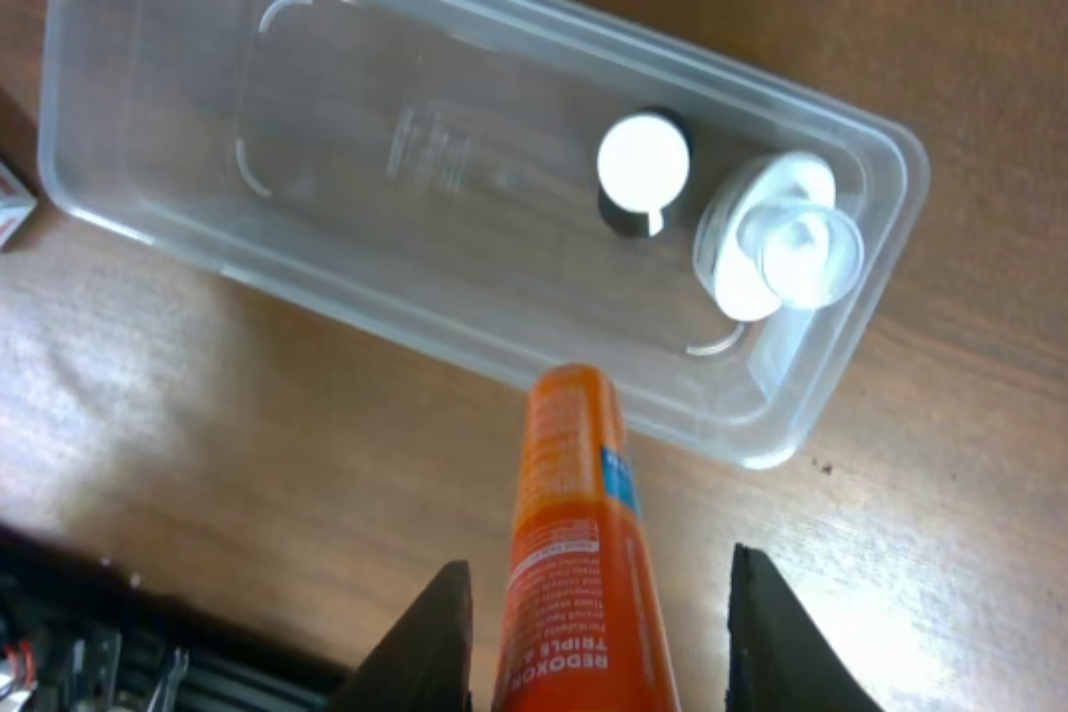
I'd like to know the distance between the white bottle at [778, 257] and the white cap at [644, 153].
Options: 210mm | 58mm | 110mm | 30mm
58mm
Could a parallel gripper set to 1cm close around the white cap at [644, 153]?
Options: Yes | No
No
